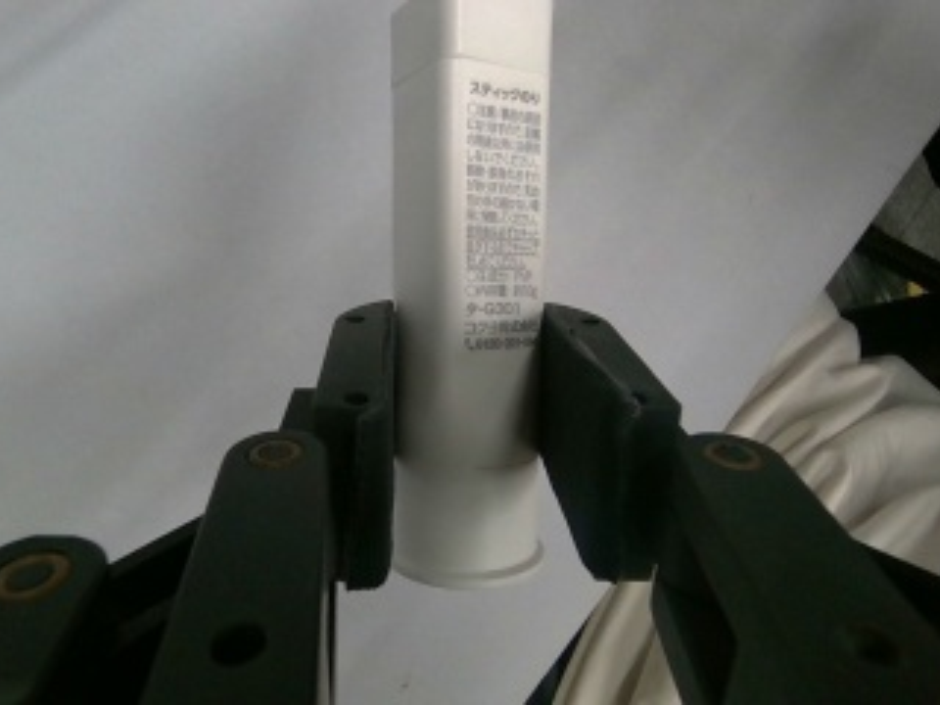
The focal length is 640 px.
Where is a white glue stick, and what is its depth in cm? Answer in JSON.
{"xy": [468, 221], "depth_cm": 9.5}
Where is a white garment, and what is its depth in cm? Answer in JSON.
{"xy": [859, 427], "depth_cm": 30.9}
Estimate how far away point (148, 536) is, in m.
0.144
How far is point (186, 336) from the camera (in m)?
0.145
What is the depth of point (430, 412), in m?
0.097
